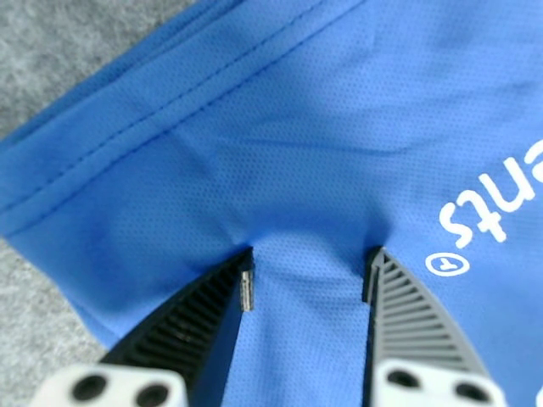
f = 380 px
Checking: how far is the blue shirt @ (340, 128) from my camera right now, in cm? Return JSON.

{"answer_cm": 11.4}

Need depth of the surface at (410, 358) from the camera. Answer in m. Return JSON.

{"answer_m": 0.080}

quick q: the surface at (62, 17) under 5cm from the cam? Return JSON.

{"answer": false}

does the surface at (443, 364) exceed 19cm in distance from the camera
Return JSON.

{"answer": false}

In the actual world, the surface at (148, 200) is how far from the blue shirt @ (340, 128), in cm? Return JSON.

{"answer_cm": 6.1}

